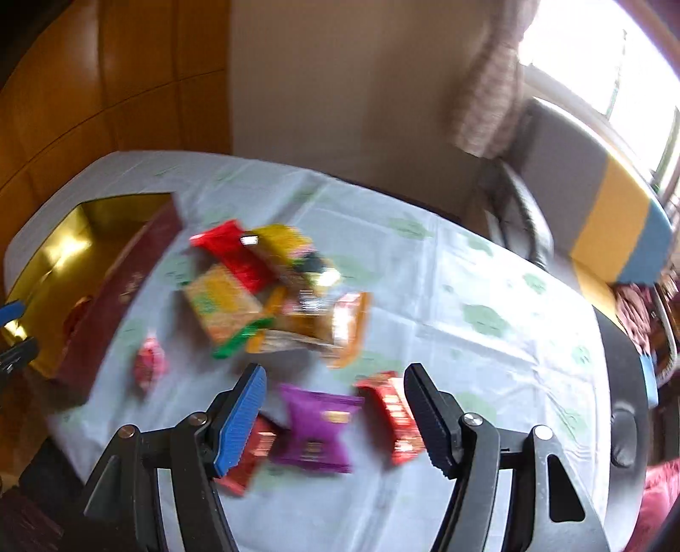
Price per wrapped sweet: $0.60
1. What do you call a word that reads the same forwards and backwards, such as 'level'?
It is called a palindrome.
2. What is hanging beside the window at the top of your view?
It is a checked curtain, gathered together.
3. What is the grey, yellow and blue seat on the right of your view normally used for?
It is normally used for sitting on.
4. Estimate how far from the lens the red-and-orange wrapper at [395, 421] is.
184 mm
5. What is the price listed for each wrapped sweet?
$0.60 per sweet
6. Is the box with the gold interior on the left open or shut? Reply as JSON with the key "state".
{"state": "open"}
